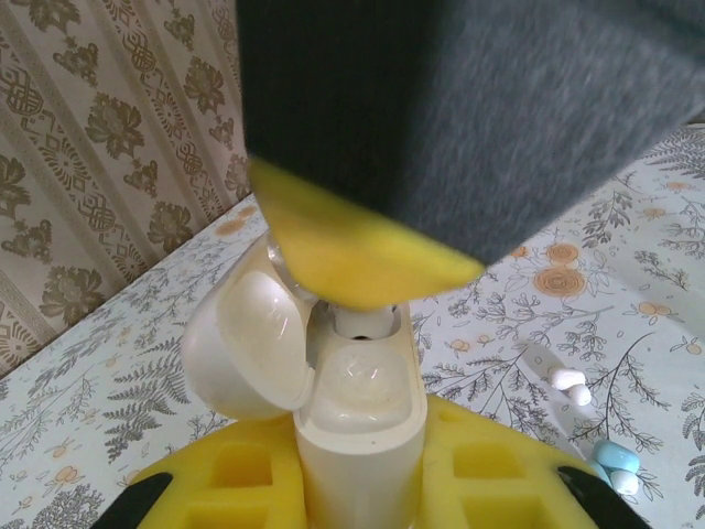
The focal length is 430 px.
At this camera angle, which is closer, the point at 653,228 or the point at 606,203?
the point at 653,228

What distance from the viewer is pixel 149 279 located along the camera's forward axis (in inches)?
19.99

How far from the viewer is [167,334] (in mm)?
414

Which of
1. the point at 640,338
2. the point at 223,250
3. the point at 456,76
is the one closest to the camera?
the point at 456,76

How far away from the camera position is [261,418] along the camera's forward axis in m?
0.062

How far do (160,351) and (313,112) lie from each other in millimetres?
400

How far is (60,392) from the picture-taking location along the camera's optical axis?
0.380m

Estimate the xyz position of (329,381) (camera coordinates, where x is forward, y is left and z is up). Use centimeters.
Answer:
(6.7, 0.4, -1.8)

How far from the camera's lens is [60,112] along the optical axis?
0.439m

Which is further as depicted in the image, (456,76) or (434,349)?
(434,349)

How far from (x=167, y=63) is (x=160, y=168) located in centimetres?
12.9

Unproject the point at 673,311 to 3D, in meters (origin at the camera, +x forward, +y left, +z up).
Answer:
(0.307, -0.229, -0.033)

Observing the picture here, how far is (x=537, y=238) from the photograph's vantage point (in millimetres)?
409

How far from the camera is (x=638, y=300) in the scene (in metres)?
0.323

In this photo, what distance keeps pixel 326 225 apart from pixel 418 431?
3.2 centimetres

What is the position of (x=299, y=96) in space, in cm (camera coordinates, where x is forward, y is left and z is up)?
(5.0, 0.7, 2.0)

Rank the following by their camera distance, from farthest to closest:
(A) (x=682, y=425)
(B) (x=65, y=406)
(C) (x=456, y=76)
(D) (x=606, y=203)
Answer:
(D) (x=606, y=203)
(B) (x=65, y=406)
(A) (x=682, y=425)
(C) (x=456, y=76)

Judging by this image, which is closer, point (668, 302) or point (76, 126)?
point (668, 302)

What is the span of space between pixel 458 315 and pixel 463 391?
7.5 cm

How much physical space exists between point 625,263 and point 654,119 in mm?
368

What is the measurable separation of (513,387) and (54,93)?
0.509m

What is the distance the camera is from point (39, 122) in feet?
1.397

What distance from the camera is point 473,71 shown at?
4.4cm
